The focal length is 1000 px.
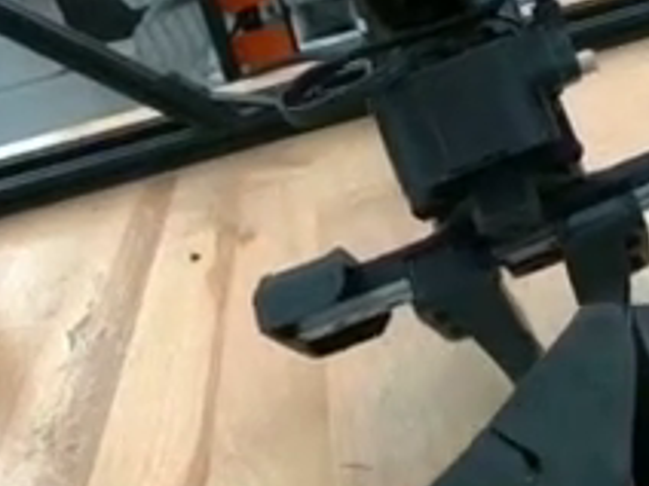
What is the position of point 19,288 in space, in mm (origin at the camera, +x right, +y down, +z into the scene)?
(-165, 24, 605)

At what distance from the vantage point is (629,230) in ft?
1.004

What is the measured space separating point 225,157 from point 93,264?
5.59 inches

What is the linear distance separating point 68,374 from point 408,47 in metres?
0.253

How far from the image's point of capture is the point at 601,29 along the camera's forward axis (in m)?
0.678

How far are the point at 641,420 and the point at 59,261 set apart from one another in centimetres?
56.9

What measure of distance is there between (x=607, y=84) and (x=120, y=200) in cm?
32.8

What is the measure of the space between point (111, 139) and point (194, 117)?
69 mm

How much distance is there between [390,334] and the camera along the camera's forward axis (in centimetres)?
43.7

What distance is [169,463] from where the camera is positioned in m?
0.406

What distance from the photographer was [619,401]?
78 mm

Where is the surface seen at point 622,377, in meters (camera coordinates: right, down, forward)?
(0.025, 0.012, 0.083)

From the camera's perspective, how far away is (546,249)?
12.56 inches

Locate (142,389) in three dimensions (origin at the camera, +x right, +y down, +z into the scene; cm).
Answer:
(-7.6, 6.3, 46.3)

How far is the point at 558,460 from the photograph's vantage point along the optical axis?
6.9cm

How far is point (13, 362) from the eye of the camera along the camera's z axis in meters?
0.523

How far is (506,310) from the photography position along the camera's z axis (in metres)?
0.317
